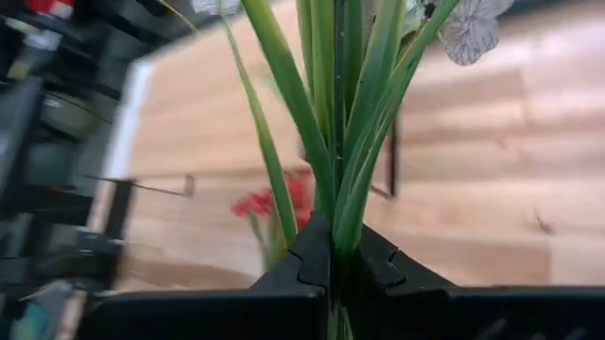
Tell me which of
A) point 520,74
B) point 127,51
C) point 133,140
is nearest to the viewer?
point 520,74

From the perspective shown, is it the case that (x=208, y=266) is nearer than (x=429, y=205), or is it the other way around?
(x=429, y=205)

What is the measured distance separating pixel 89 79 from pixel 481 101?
2.90 metres

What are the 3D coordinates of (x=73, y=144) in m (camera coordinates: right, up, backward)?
(-2.543, 0.275, -3.273)

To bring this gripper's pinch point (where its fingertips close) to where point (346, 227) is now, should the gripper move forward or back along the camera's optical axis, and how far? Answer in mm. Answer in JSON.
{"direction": "back", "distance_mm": 21}

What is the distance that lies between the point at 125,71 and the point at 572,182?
143.64 inches

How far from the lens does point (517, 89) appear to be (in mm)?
318

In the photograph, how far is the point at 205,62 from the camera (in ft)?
1.30

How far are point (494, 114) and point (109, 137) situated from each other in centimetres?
343.5

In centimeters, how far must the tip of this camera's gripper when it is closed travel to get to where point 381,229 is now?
26.9

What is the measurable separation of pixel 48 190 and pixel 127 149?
2.737 feet

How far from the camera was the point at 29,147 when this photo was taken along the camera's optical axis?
973 millimetres

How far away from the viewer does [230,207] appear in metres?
0.52

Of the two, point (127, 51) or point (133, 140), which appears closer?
point (133, 140)

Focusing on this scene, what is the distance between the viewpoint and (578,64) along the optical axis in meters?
0.29

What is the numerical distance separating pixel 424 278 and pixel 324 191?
42 millimetres

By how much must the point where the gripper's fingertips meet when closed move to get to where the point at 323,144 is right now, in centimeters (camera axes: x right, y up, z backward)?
(-0.6, 2.7, 1.3)

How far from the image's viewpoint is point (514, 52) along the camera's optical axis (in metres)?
0.33

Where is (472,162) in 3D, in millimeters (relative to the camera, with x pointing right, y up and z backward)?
(174, 8, -325)

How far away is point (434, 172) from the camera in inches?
13.56

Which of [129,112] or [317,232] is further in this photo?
[129,112]

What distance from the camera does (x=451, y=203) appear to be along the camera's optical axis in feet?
1.07

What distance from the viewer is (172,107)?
417 mm

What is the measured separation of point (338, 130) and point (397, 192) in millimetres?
287

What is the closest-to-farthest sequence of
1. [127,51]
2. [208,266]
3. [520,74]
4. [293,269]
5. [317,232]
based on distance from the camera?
1. [293,269]
2. [317,232]
3. [520,74]
4. [208,266]
5. [127,51]

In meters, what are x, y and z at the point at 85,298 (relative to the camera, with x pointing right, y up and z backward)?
(-0.509, -0.293, -0.690)

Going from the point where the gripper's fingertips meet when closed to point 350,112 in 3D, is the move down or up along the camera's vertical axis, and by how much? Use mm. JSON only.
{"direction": "up", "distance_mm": 36}
